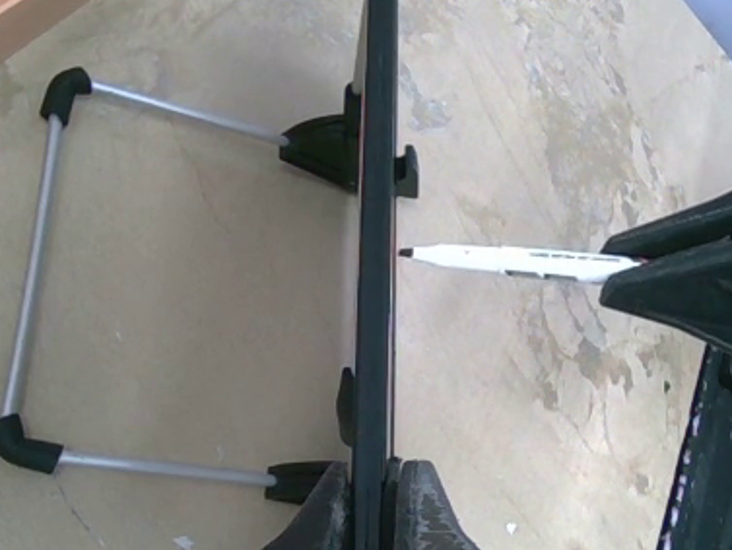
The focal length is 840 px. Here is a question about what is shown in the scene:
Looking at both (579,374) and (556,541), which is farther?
(579,374)

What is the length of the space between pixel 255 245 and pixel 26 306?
0.333 feet

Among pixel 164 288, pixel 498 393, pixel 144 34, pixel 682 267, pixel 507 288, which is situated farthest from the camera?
pixel 507 288

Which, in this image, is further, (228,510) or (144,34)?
(144,34)

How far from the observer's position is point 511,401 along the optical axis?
42.6 cm

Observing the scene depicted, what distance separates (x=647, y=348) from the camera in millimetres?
506

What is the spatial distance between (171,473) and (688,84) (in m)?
0.534

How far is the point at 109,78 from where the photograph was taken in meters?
0.367

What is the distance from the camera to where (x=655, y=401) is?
0.491m

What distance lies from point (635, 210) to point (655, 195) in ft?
0.107

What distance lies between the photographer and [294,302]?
374 mm

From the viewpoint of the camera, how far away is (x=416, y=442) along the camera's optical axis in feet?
1.251

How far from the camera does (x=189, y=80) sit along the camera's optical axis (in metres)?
0.390

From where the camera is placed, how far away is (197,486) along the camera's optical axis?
317mm

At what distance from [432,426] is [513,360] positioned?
2.82 inches

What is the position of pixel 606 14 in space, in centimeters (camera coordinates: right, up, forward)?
(18.2, 19.5, 63.0)

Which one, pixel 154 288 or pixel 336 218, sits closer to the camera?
pixel 154 288

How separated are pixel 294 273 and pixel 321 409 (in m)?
0.063

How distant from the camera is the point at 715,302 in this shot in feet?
0.881

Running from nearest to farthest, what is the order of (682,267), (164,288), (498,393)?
1. (682,267)
2. (164,288)
3. (498,393)

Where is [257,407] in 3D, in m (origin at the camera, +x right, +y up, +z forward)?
(-0.044, -0.055, 0.344)

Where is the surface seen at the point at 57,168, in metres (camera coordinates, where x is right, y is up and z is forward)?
(-0.119, 0.041, 0.338)

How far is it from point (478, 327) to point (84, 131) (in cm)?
20.8
